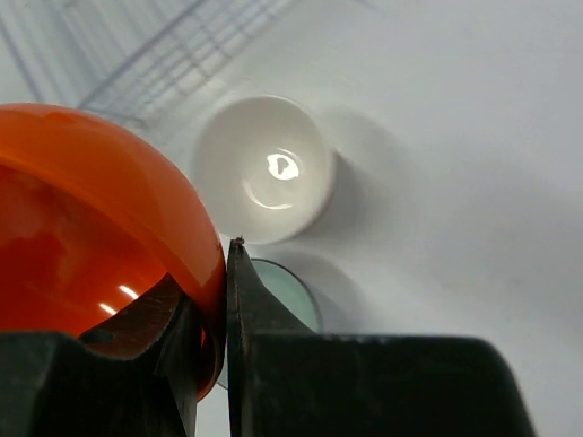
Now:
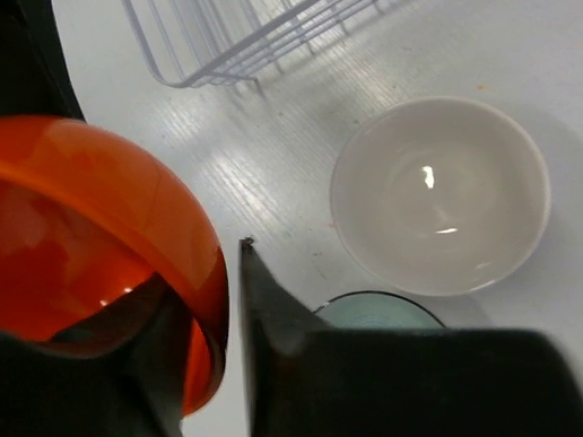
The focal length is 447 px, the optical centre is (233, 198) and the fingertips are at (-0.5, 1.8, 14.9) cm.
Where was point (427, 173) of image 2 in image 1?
[268, 162]
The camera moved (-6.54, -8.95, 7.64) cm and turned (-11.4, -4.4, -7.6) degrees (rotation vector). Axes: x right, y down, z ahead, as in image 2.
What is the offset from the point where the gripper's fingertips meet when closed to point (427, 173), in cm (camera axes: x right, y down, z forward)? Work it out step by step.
In image 1: (268, 162)
Lens distortion: small
With the camera's turn undone = (268, 162) rotated by (11.4, 4.4, 7.6) degrees = (315, 77)
Shift in x = 315 - 427 = -112 px
Pixels from centre = 315 - 233 = 82 px
Depth = (focal length × move right - pixels from centre × move ahead) / shift = (447 × (-6.54) - 82 × 7.64) / (-112) = (-2923.38 - 626.48) / (-112) = -3549.86 / (-112) = 31.7 cm
Right of the camera = (x - centre x) × depth / focal length = (427 - 233) × 31.7 / 447 = 13.8 cm
Down from the camera = (y - centre y) × depth / focal length = (173 - 198) × 31.7 / 447 = -1.8 cm
From the fingertips = (right, down, depth) - fingertips = (13.8, -1.8, 31.7) - (-0.5, 1.8, 14.9) = (14.3, -3.6, 16.8) cm
Is that point where the fingertips would close? no
